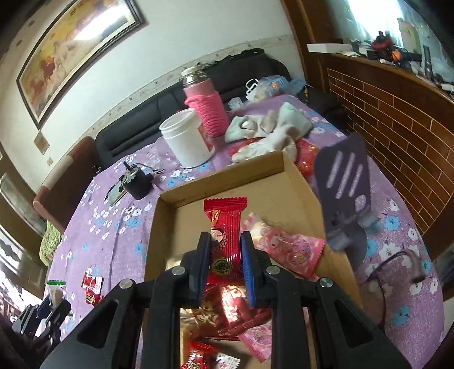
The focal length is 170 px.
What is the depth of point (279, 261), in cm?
15.5
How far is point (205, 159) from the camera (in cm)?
36.2
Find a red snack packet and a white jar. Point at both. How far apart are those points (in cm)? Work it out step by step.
Red snack packet: at (223, 212), depth ~ 12.8 cm
White jar: at (183, 131), depth ~ 31.1 cm
Difference across the image ~ 15.0 cm
Depth difference = 31.1 - 12.8 = 18.3 cm
Distance = sqrt(difference across the image**2 + depth difference**2) = sqrt(15.0**2 + 18.3**2) = 23.7 cm
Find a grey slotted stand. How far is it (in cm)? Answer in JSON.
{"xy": [341, 167], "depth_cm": 10.3}
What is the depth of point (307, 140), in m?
0.274
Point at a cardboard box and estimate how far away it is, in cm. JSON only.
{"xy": [276, 191], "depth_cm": 23.6}
